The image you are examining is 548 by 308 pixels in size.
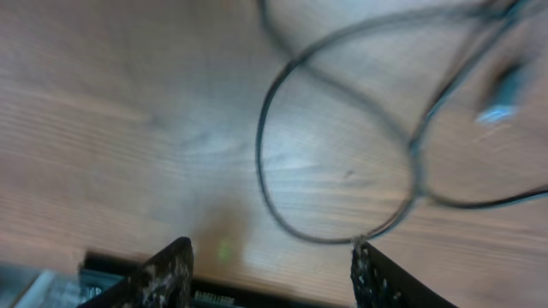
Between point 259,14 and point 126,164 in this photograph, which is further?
point 126,164

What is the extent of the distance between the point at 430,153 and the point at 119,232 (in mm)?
305

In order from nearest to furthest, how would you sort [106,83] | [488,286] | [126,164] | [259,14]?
1. [259,14]
2. [106,83]
3. [126,164]
4. [488,286]

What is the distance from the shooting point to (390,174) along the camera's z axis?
9.10 inches

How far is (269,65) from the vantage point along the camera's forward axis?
18.2cm

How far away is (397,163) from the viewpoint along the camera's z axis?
0.224 meters

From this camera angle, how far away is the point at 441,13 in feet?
0.525

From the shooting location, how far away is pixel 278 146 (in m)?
0.219

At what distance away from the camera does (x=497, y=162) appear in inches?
8.66

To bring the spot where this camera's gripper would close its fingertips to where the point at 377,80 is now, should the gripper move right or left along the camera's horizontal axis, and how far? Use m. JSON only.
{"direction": "right", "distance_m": 0.069}

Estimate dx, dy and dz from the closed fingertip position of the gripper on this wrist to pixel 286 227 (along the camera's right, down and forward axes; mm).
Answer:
(12, 38, 179)

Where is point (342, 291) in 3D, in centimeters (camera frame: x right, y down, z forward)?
(8.4, 16.9, 34.0)

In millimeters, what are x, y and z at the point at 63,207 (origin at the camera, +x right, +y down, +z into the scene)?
(-207, 52, 270)

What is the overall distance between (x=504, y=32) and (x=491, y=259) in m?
0.244

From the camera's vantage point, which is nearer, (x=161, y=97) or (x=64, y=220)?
(x=161, y=97)

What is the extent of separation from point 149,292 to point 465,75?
0.691 feet

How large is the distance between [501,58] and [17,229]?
456mm

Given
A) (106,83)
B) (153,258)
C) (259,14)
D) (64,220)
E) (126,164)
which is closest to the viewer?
(153,258)

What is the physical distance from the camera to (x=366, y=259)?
0.081 meters

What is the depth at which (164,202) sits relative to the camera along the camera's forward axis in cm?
26.1

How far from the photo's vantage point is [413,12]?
0.160m

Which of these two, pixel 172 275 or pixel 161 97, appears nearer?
pixel 172 275

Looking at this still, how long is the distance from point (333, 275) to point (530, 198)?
203 millimetres

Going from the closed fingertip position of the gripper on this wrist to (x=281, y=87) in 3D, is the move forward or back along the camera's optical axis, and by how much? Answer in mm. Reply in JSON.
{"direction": "forward", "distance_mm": 95}

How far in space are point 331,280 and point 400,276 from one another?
288 millimetres

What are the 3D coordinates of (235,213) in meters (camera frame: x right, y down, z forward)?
(-0.038, 0.057, 0.266)

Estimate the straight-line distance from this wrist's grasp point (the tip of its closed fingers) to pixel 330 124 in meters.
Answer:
0.130
